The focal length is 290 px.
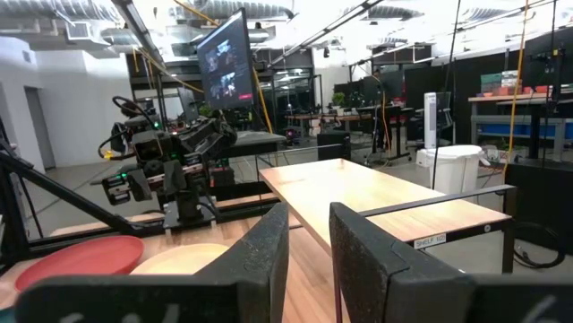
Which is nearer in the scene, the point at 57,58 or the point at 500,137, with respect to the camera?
the point at 500,137

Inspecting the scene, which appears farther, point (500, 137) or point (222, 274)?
point (500, 137)

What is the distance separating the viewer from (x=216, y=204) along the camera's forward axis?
0.82m

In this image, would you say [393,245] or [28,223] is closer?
[393,245]

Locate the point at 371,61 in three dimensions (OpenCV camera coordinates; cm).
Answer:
(136.3, -162.3, 460.9)

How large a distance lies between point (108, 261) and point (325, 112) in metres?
4.43

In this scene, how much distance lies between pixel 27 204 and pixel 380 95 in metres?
4.02

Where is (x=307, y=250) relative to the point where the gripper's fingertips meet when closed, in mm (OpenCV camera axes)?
(32, 150, 453)

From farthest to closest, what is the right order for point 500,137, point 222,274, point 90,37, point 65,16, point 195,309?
point 90,37, point 65,16, point 500,137, point 222,274, point 195,309

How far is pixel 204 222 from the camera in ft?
2.34

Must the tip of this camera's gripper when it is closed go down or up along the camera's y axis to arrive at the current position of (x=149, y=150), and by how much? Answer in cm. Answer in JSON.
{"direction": "up", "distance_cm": 4.4}

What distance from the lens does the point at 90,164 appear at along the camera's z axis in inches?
187.52

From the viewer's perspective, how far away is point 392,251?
6.9 cm

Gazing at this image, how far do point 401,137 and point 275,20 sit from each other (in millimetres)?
2552

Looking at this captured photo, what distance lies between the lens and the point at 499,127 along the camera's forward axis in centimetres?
315.6

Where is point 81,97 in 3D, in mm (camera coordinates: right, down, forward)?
(-3236, -1048, 4557)

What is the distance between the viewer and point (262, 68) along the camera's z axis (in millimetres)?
4547

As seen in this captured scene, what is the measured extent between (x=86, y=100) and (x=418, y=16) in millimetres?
5389

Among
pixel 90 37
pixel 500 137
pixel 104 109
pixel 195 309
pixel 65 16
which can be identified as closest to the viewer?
pixel 195 309

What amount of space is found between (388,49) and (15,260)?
4977mm

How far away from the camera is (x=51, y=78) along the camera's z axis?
4483 mm

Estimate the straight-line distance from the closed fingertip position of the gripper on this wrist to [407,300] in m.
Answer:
0.06

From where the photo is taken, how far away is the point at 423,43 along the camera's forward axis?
4.54 metres

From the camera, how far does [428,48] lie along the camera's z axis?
4621 millimetres

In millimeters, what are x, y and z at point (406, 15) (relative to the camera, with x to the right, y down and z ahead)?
(1878, -2300, 4491)

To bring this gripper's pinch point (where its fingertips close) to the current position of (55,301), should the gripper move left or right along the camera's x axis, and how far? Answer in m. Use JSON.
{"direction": "left", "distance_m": 0.039}

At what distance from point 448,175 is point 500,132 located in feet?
4.67
